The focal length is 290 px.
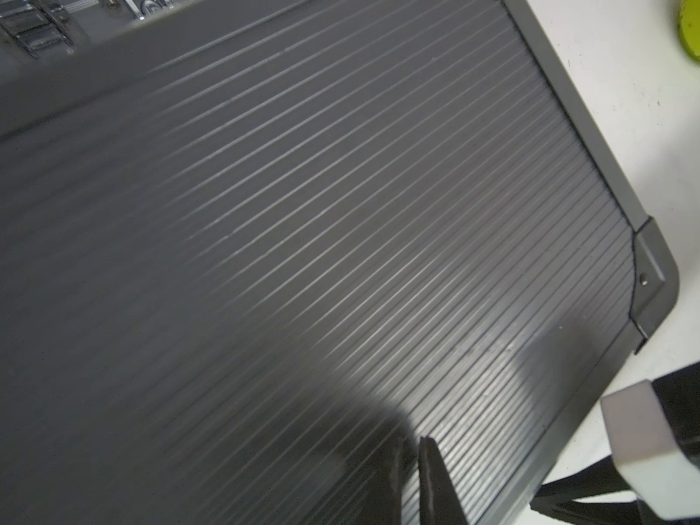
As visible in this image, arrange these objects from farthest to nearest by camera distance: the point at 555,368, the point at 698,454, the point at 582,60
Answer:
the point at 582,60, the point at 555,368, the point at 698,454

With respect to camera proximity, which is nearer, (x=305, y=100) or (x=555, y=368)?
(x=305, y=100)

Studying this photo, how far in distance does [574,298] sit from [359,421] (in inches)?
4.24

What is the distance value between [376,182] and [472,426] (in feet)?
0.319

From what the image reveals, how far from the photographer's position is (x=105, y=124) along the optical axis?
84mm

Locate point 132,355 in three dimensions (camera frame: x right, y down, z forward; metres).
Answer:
(-0.058, 0.023, 0.085)

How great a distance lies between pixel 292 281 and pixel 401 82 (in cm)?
8.0

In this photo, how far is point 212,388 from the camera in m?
0.090

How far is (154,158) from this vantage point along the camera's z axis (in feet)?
0.283

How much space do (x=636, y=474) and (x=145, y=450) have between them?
14.9 centimetres

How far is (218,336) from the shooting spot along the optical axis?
9.0cm

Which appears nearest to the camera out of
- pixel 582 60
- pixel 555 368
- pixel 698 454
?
pixel 698 454

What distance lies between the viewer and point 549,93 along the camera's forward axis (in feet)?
0.422

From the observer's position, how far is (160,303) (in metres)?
0.086

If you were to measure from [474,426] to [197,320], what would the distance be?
107 millimetres

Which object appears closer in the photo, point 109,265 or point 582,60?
point 109,265

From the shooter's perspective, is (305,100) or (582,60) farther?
(582,60)

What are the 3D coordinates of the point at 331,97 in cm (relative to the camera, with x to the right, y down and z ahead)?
(-0.6, -5.2, 10.1)

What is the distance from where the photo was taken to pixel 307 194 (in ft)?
0.321

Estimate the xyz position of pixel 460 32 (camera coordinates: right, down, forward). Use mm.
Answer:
(46, -88, 117)

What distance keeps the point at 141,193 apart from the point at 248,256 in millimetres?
31

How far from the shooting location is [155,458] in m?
0.085

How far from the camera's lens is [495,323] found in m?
0.116
